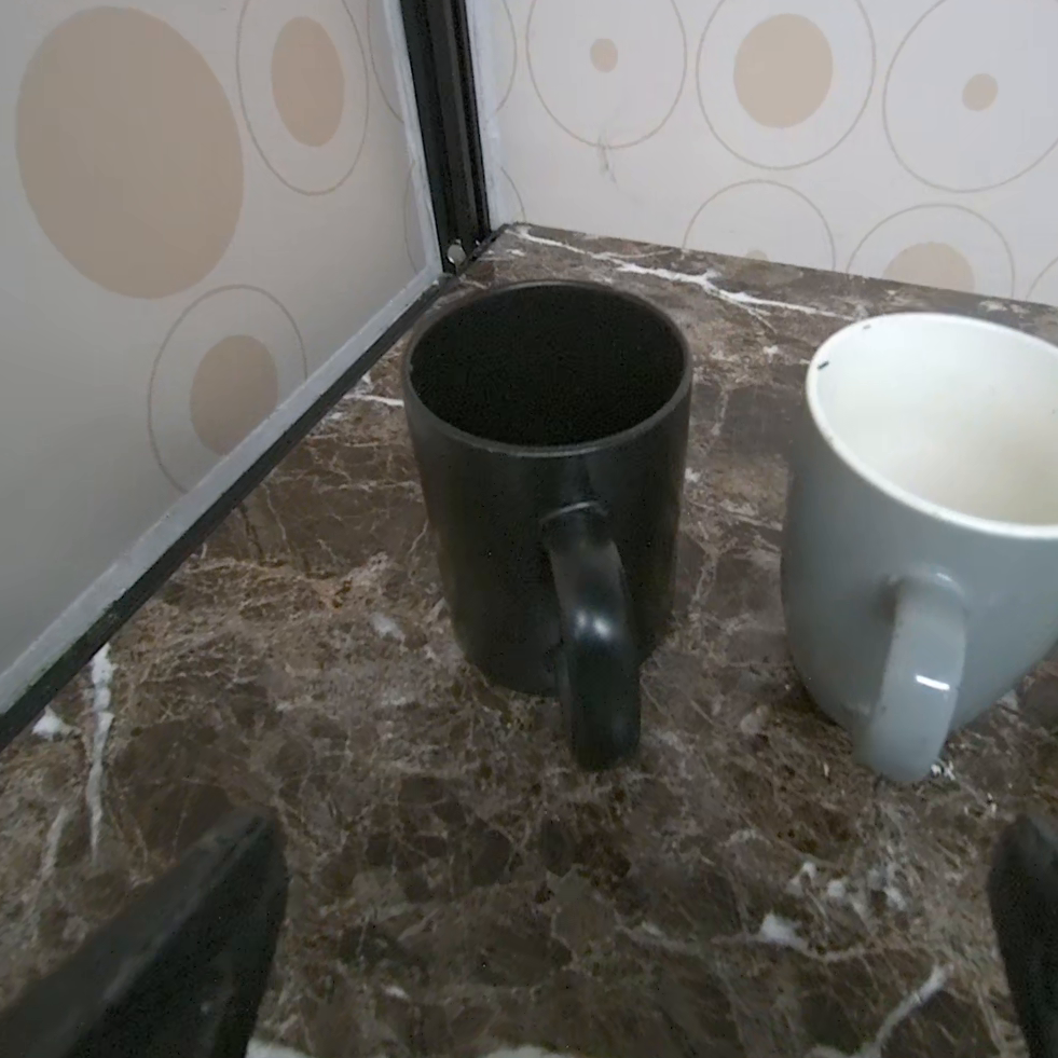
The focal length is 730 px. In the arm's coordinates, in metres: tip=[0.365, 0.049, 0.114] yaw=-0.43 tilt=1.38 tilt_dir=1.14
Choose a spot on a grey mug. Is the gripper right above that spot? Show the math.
Grey mug: pixel (955, 516)
Spot straight below the gripper: below the image
Error right in the image ≈ 0.067 m
Error up in the image ≈ 0.065 m
Image right, in the arm's axes = (cos(yaw), sin(yaw)) = (cos(-0.43), sin(-0.43)) = (0.909, -0.417)
Image up, in the arm's axes = (-sin(yaw), cos(yaw)) = (0.417, 0.909)
Move = error right × image right + error up × image up = 0.067 × (0.909, -0.417) + 0.065 × (0.417, 0.909) = (0.088, 0.031) m
Target = tip + move = (0.365, 0.049) + (0.088, 0.031) = (0.453, 0.080) m
Distance to move = √(0.088² + 0.031²) = 0.093 m
Lined up (within 0.02 m)? 0.093 ≥ 0.02, so no
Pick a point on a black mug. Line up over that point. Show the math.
Black mug: pixel (547, 480)
Spot straight below the gripper: below the image
Error right in the image ≈ -0.020 m
Error up in the image ≈ 0.091 m
Image right, in the arm's axes = (cos(yaw), sin(yaw)) = (cos(-0.43), sin(-0.43)) = (0.909, -0.417)
Image up, in the arm's axes = (-sin(yaw), cos(yaw)) = (0.417, 0.909)
Move = error right × image right + error up × image up = -0.020 × (0.909, -0.417) + 0.091 × (0.417, 0.909) = (0.020, 0.091) m
Target = tip + move = (0.365, 0.049) + (0.020, 0.091) = (0.385, 0.140) m
Distance to move = √(0.020² + 0.091²) = 0.093 m
Lined up already (within 0.02 m)? 0.093 ≥ 0.02, so no
